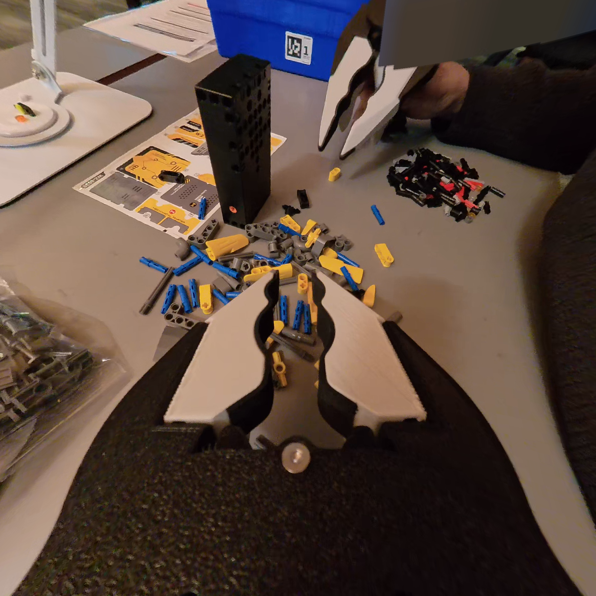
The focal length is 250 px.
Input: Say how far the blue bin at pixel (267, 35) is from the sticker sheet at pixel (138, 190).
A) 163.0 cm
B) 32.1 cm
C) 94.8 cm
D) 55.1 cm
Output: B) 32.1 cm
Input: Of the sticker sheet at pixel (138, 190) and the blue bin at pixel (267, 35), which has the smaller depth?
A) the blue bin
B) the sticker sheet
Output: B) the sticker sheet
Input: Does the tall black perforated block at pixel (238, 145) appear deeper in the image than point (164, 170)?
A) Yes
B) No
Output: B) No
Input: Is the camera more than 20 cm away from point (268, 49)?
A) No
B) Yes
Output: B) Yes
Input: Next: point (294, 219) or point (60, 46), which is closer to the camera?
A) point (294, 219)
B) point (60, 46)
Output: A) point (294, 219)
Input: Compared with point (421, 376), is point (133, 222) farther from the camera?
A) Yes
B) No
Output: A) Yes
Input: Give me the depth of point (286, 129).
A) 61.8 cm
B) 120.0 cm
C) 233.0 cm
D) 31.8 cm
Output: D) 31.8 cm
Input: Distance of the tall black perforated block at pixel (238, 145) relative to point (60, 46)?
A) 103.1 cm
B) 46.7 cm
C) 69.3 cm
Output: B) 46.7 cm
